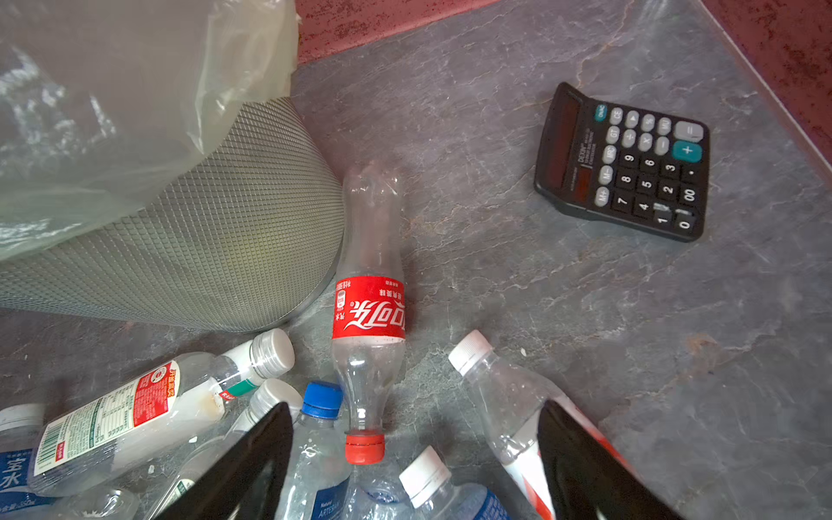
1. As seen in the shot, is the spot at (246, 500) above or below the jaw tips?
Below
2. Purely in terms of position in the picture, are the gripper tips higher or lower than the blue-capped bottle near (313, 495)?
Higher
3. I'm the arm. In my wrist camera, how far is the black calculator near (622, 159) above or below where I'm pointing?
Up 0.038 m
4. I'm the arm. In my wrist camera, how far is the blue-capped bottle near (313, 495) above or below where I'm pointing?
Down 0.141 m
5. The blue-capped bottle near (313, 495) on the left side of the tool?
Yes
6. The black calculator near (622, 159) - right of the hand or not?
Yes
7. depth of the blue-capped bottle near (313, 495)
0.200 m
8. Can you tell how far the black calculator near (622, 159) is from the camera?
0.266 m
